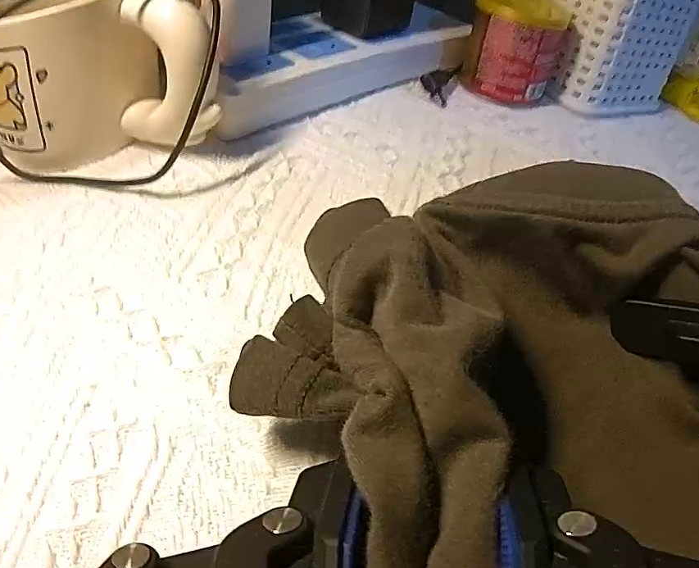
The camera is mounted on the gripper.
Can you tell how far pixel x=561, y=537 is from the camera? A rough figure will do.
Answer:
67 mm
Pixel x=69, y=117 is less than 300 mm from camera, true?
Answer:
yes
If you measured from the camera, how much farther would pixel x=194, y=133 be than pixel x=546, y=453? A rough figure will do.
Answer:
87 mm
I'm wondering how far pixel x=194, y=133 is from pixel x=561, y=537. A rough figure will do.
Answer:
200 mm
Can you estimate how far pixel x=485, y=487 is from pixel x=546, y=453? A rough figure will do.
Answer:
44 mm
